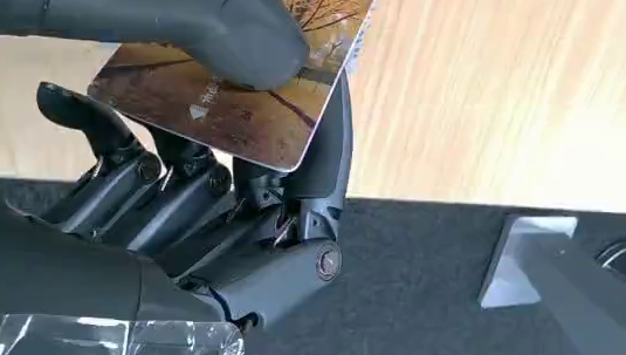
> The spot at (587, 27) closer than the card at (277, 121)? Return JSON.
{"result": false}
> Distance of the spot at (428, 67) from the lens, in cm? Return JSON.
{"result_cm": 28.8}
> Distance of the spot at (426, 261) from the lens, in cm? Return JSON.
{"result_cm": 144.0}
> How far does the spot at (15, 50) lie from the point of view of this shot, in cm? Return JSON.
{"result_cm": 20.3}
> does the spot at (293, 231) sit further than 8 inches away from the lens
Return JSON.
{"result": false}
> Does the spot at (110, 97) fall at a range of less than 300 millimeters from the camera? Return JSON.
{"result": true}
